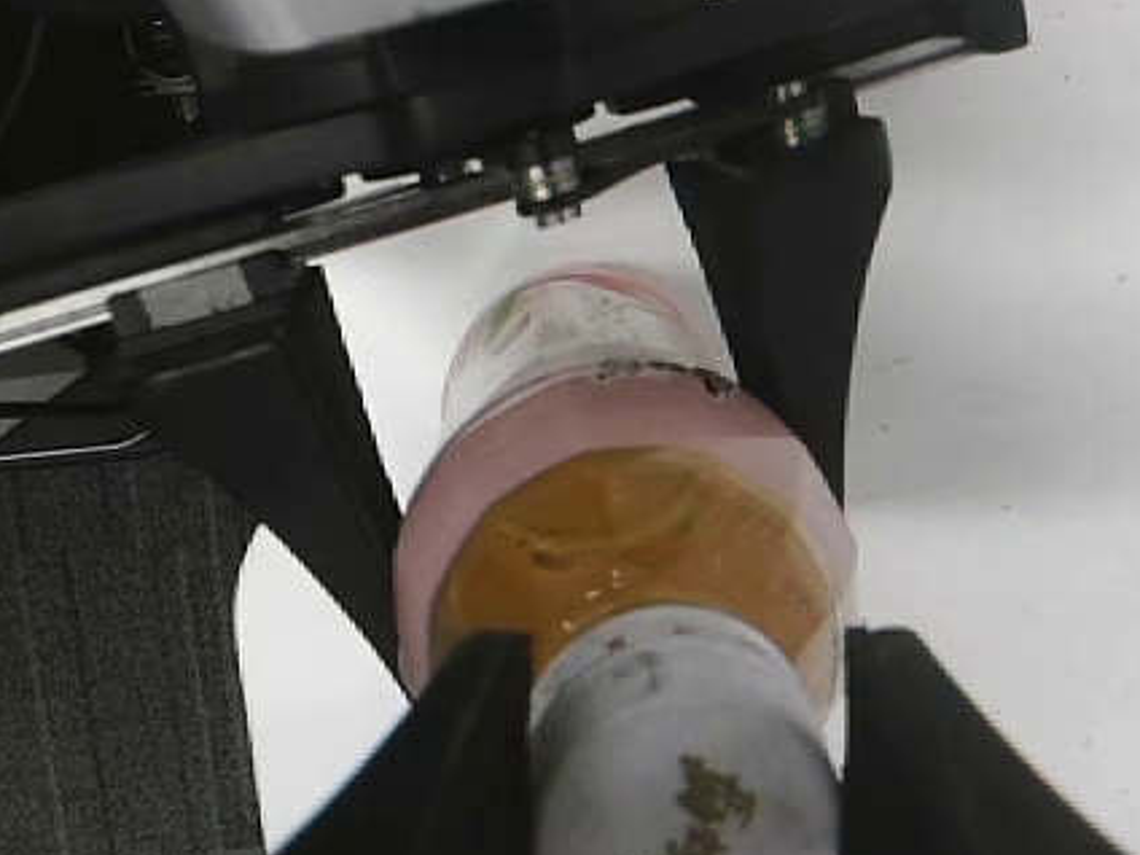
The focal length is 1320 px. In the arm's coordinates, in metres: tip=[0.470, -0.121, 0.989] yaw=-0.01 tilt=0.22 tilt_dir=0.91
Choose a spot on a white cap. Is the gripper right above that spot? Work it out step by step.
White cap: at (681, 829)
Spot straight below the gripper: (692, 731)
Gap right in the image ≈ -0.002 m
Gap up in the image ≈ -0.006 m
Image right, in the arm's axes = (cos(yaw), sin(yaw)) = (cos(-0.01), sin(-0.01)) = (1.000, -0.010)
Image up, in the arm's axes = (-sin(yaw), cos(yaw)) = (0.010, 1.000)
Move = gap right × image right + gap up × image up = -0.002 × (1.000, -0.010) + (-0.006) × (0.010, 1.000) = (-0.002, -0.006) m
Target = tip + move = (0.470, -0.121) + (-0.002, -0.006) = (0.468, -0.127) m
Distance to move = √((-0.002)² + (-0.006)²) = 0.006 m
Lined up (within 0.02 m)? 0.006 < 0.02, so yes
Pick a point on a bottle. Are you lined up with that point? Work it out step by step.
Bottle: at (619, 506)
Spot straight below the gripper: (692, 731)
Gap right in the image ≈ -0.003 m
Gap up in the image ≈ 0.011 m
Image right, in the arm's axes = (cos(yaw), sin(yaw)) = (cos(-0.01), sin(-0.01)) = (1.000, -0.010)
Image up, in the arm's axes = (-sin(yaw), cos(yaw)) = (0.010, 1.000)
Move = gap right × image right + gap up × image up = -0.003 × (1.000, -0.010) + 0.011 × (0.010, 1.000) = (-0.003, 0.011) m
Target = tip + move = (0.470, -0.121) + (-0.003, 0.011) = (0.467, -0.110) m
Distance to move = √((-0.003)² + 0.011²) = 0.011 m
Lined up (within 0.02 m)? 0.011 < 0.02, so yes
